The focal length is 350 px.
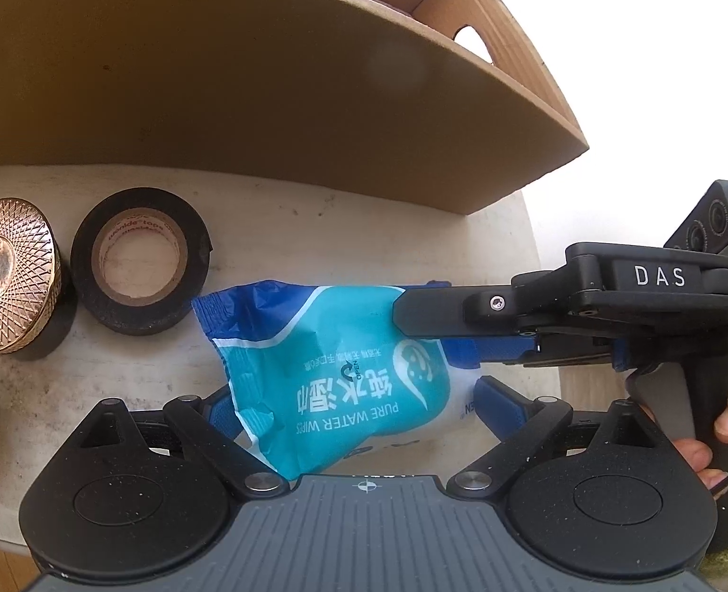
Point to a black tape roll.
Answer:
[139, 272]

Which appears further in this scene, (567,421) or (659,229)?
(659,229)

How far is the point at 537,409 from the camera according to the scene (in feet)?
0.313

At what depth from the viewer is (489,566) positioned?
0.039 m

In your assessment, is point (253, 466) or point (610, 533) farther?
point (253, 466)

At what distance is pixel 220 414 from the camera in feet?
0.335

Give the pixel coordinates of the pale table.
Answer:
[368, 210]

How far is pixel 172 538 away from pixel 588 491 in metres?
0.075

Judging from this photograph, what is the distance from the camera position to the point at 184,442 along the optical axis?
0.076m

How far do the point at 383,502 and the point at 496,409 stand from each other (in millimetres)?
79

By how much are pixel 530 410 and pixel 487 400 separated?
30mm

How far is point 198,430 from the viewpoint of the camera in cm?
7.9

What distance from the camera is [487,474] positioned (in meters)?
0.062

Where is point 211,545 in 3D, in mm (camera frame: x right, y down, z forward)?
(-25, 40, 43)

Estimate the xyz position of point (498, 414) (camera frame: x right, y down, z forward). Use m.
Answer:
(0.049, 0.043, 0.118)

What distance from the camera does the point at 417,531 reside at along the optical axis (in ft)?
0.160

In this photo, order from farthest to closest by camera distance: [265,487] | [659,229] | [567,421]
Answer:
1. [659,229]
2. [567,421]
3. [265,487]

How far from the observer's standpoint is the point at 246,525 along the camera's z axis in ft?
0.159

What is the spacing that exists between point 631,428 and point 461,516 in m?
0.061

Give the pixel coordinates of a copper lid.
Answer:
(18, 290)
